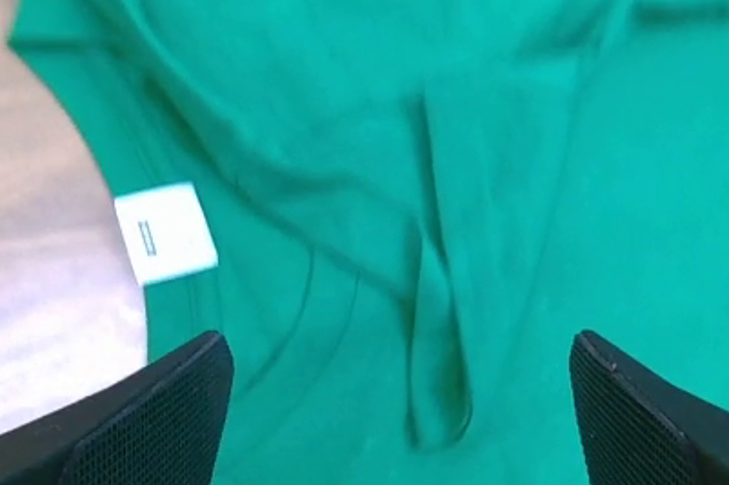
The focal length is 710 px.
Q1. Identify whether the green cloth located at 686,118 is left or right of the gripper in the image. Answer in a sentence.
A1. From the hand's current position, the green cloth located at 686,118 is to the right.

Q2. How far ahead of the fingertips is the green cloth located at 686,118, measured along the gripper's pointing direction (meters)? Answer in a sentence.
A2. The axial distance from the jaws to the green cloth located at 686,118 is 0.195 m.

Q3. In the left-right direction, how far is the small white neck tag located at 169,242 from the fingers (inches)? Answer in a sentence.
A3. The arm's lateral step to align the jaws with the small white neck tag located at 169,242 is 3.6 in left.

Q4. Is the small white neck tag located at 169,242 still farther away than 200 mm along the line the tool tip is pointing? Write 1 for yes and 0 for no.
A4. 0

